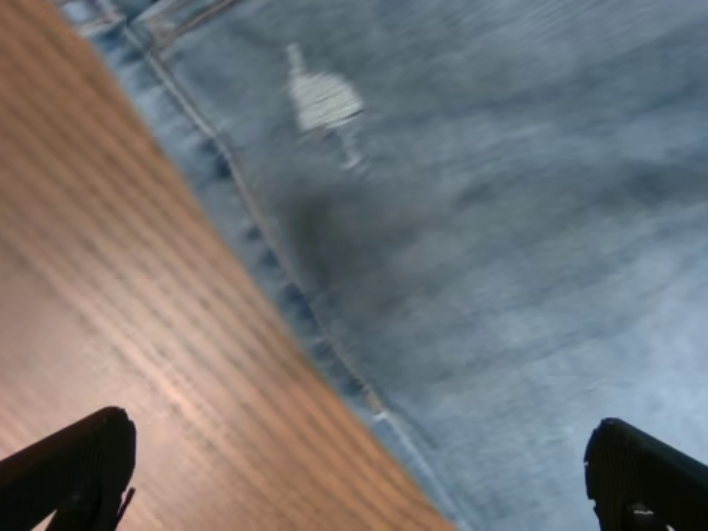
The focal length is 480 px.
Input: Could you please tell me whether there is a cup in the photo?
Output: No, there isn't.
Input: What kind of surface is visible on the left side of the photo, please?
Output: A brown wood-grain surface
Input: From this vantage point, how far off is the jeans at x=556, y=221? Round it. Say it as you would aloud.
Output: Sixteen centimetres
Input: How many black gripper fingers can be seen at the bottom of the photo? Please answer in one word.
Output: Two
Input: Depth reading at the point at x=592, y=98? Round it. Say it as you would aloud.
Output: Fifteen centimetres
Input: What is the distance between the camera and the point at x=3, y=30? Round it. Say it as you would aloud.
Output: Fourteen centimetres
